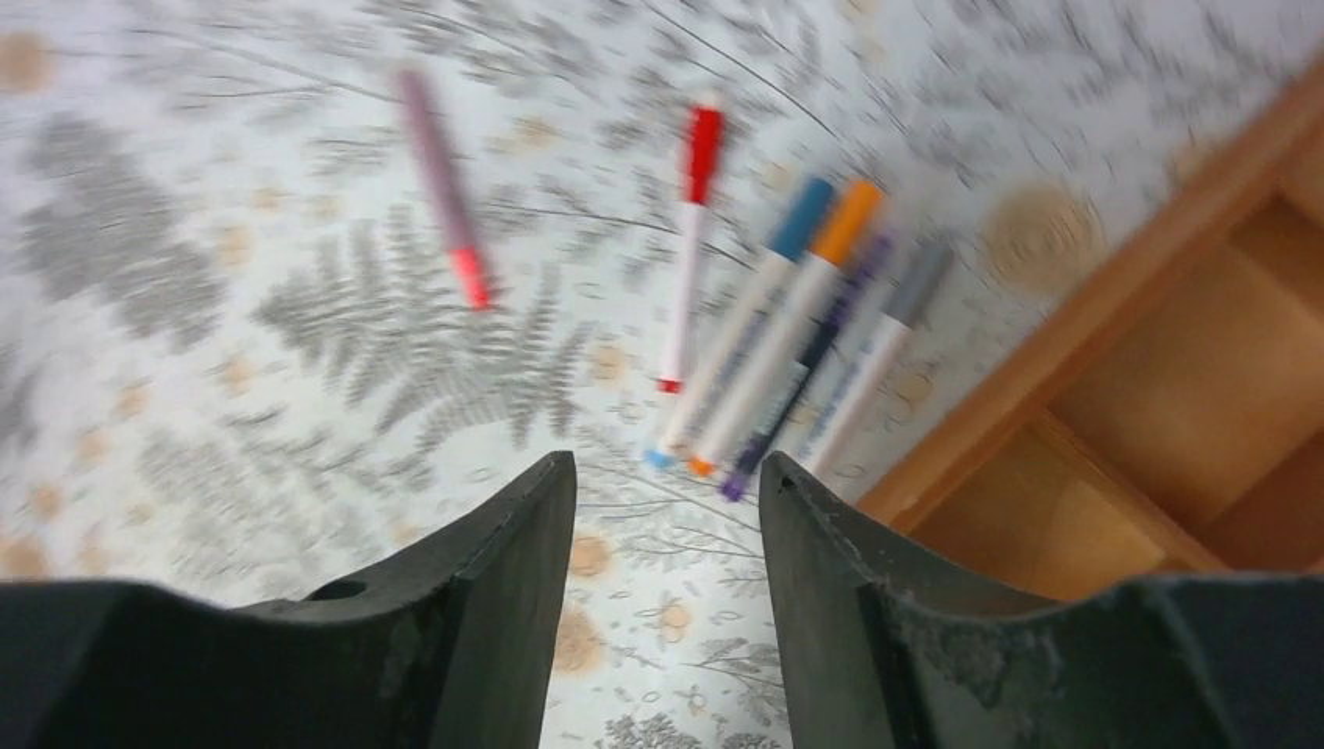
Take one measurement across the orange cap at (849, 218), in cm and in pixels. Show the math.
Actual size ≈ 3.1 cm
Edges: (823, 260), (872, 184)
Size in the image = √((872 - 823)² + (260 - 184)²) = 90 px
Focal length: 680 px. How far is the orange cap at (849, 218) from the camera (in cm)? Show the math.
Distance from the camera = focal length · actual size / size in the image = 680 · 3.1 / 90 = 23.4 cm
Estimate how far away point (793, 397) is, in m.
0.25
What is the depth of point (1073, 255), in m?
0.23
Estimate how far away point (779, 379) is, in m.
0.25
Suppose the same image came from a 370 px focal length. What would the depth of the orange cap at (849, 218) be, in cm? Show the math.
Distance from the camera = focal length · actual size / size in the image = 370 · 3.1 / 90 = 12.7 cm
